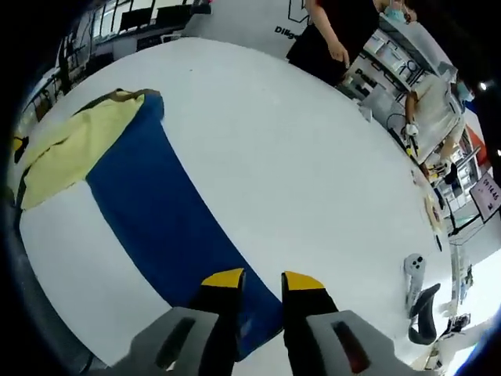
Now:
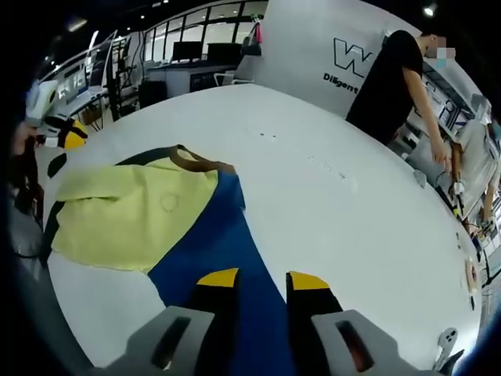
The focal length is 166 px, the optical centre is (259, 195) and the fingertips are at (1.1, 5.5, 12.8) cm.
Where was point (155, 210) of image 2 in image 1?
[95, 133]
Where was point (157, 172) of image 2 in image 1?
[99, 109]
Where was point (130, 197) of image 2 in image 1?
[78, 132]
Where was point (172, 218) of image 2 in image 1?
[108, 134]
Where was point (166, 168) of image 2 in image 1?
[106, 105]
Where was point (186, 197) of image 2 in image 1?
[119, 117]
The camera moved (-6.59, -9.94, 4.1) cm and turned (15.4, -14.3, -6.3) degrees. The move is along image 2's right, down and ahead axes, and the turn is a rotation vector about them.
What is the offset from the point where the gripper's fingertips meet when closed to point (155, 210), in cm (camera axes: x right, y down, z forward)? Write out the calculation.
In image 1: (95, 133)
Lens distortion: too large to triangulate
Estimated depth ~ 20.3 cm
Right of the camera ~ -15.0 cm
Down from the camera ~ 2.1 cm
From the fingertips = (right, down, depth) - fingertips = (-15.0, 2.1, 20.3) - (1.1, 5.5, 12.8) = (-16.1, -3.4, 7.5) cm
Between the fingers? no
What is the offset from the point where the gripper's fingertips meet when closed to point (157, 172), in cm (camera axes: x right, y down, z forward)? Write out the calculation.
In image 1: (99, 109)
Lens distortion: too large to triangulate
Estimated depth ~ 24.5 cm
Right of the camera ~ -17.6 cm
Down from the camera ~ -4.0 cm
From the fingertips = (right, down, depth) - fingertips = (-17.6, -4.0, 24.5) - (1.1, 5.5, 12.8) = (-18.7, -9.5, 11.7) cm
Between the fingers? no
